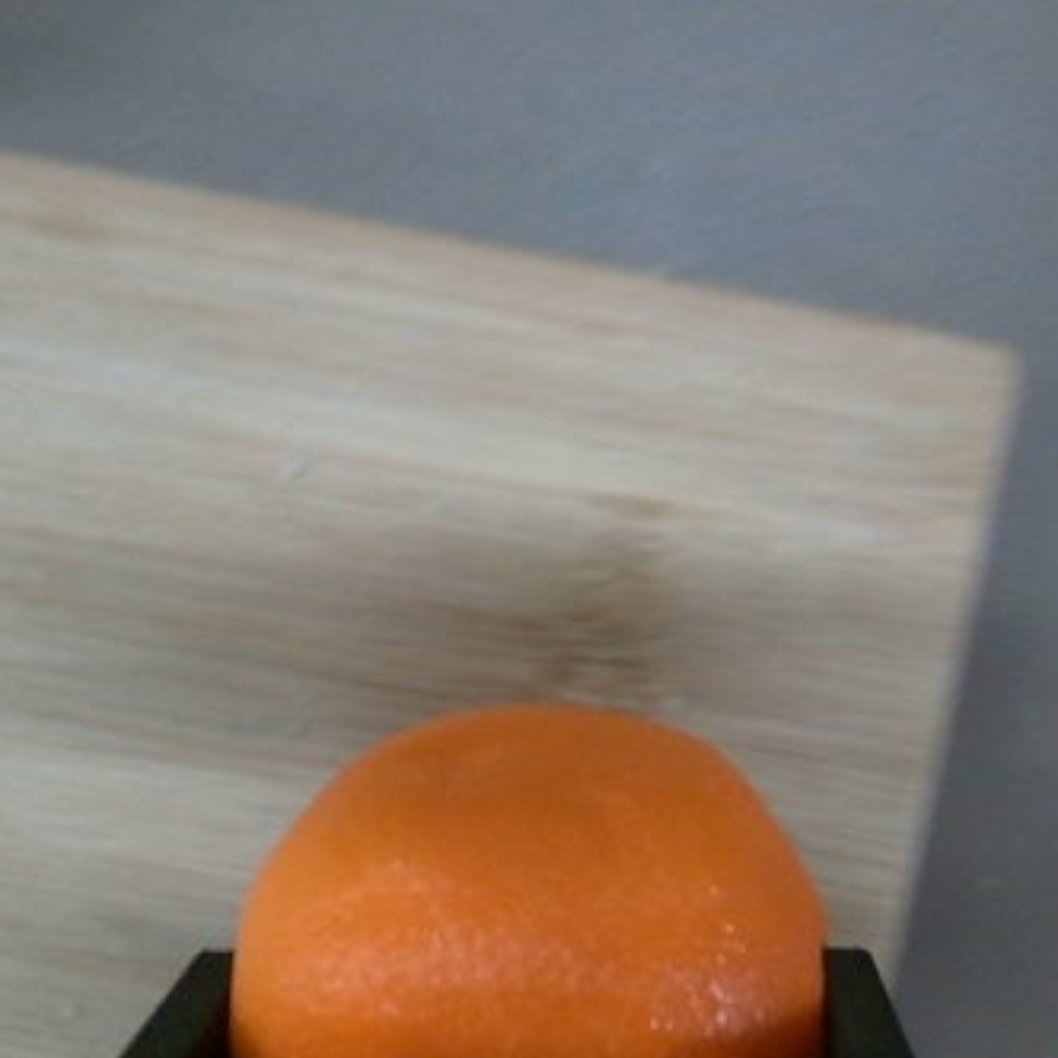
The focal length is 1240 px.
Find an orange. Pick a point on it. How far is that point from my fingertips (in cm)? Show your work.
Where the fingertips would meet: at (531, 999), depth ≈ 16.4 cm
Orange: at (530, 963), depth ≈ 13.0 cm
Ahead = object depth − fingertip depth = 13.0 − 16.4 = -3.4 cm
Right of the fingertips ≈ 0.2 cm
Down from the fingertips ≈ -1.7 cm
Total distance = √(ahead² + right² + down²) = √((-3.4)² + 0.2² + (-1.7)²) = 3.8 cm
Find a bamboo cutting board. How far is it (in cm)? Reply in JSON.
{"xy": [43, 505], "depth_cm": 19.6}
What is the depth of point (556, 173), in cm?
20.5
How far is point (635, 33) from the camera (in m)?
0.20
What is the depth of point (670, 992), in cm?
13.1
